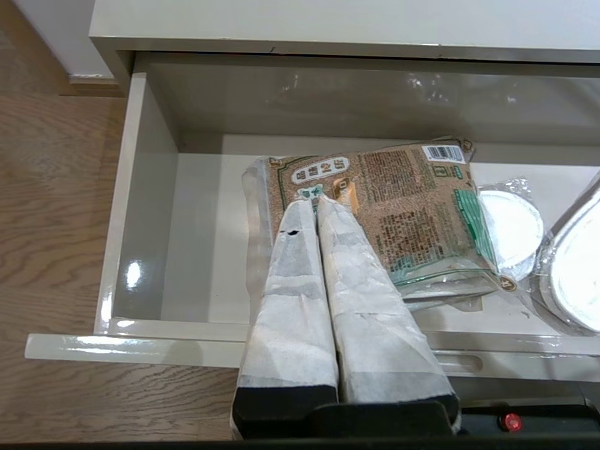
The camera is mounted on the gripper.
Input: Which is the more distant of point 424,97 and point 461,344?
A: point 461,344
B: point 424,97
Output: B
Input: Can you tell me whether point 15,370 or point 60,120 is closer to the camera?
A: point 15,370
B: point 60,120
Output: A
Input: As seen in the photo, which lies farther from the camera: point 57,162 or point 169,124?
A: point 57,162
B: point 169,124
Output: A
